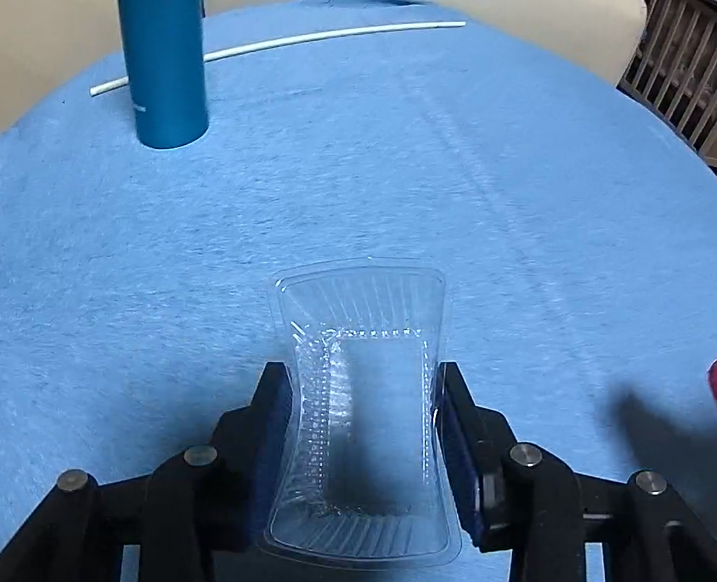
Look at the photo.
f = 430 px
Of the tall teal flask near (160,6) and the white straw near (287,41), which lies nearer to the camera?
When the tall teal flask near (160,6) and the white straw near (287,41) are compared by distance to the camera, the closer is the tall teal flask.

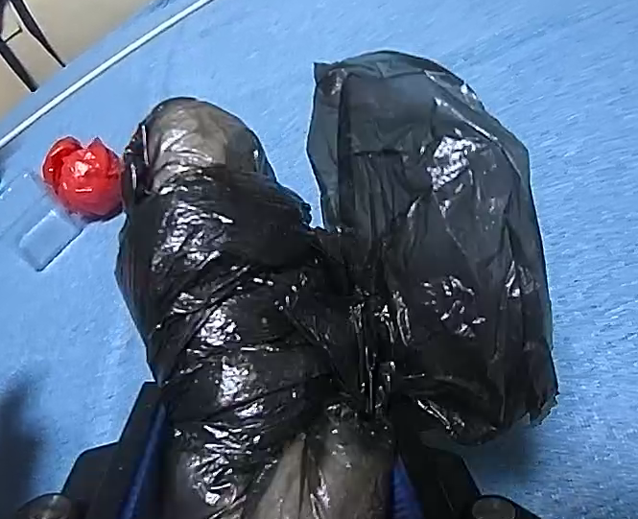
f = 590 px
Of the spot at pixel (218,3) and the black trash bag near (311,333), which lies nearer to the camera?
When the spot at pixel (218,3) and the black trash bag near (311,333) are compared by distance to the camera, the closer is the black trash bag near (311,333).

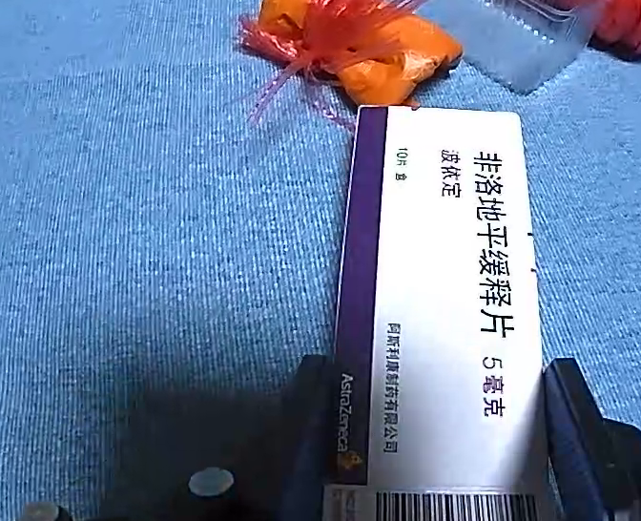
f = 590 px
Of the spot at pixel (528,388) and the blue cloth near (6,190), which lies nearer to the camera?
When the spot at pixel (528,388) and the blue cloth near (6,190) are compared by distance to the camera, the closer is the spot at pixel (528,388).

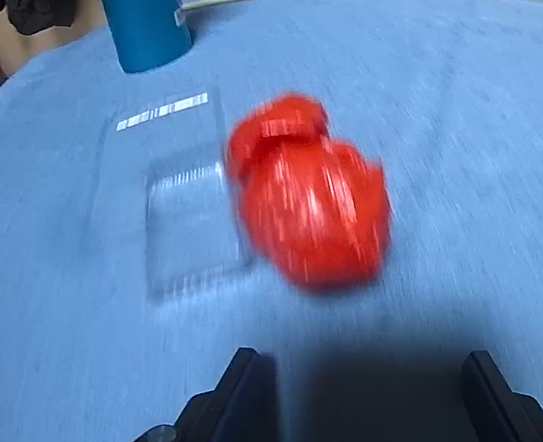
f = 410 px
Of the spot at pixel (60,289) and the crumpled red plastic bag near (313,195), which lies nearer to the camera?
When the spot at pixel (60,289) and the crumpled red plastic bag near (313,195) are compared by distance to the camera, the closer is the crumpled red plastic bag near (313,195).

